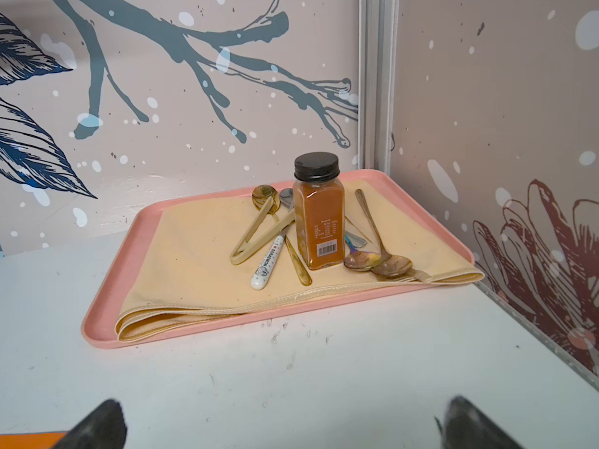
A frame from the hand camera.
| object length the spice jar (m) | 0.112 |
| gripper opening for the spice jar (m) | 0.047 |
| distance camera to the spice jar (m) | 0.305 |
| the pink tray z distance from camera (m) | 0.309 |
